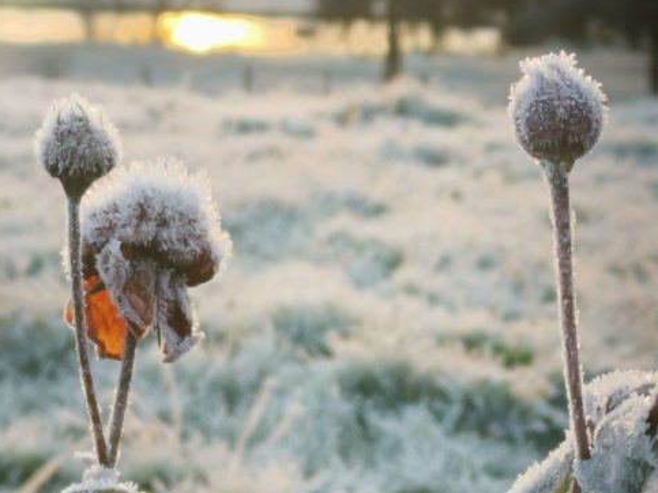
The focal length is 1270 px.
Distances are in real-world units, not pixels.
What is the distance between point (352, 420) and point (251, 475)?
0.30 metres

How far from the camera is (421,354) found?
7.81 ft

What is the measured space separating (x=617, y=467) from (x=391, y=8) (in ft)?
38.7

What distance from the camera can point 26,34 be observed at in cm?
1697

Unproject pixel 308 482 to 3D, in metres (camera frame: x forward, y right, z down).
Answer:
(1.95, -0.03, 0.36)

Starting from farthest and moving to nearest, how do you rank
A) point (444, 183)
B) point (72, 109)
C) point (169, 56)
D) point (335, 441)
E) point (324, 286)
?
point (169, 56) → point (444, 183) → point (324, 286) → point (335, 441) → point (72, 109)

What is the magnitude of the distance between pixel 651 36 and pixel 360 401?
9931mm

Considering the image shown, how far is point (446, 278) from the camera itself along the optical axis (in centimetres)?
285

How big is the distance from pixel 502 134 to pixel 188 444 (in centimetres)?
271

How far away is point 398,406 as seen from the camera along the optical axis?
2274 mm

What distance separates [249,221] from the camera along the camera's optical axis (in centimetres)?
327

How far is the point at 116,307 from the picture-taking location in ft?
0.94

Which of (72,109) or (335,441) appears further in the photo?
(335,441)

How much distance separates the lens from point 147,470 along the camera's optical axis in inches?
79.9

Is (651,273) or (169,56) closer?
(651,273)

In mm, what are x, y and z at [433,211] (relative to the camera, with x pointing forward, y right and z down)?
(3362, 277, -92)

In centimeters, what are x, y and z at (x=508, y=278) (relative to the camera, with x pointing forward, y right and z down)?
(288, 40, 7)

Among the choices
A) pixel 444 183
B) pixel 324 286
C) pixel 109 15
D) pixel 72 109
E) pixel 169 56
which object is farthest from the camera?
pixel 109 15

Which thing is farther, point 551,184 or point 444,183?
point 444,183

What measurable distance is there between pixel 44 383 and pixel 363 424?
63 centimetres

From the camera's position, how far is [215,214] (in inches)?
11.1

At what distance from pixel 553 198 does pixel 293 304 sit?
7.60ft

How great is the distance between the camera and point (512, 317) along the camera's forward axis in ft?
8.94
